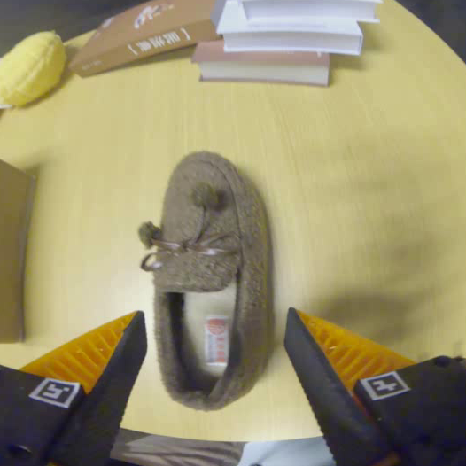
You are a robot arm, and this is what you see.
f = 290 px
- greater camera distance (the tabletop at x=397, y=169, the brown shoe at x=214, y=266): The tabletop.
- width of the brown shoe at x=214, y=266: 88mm.
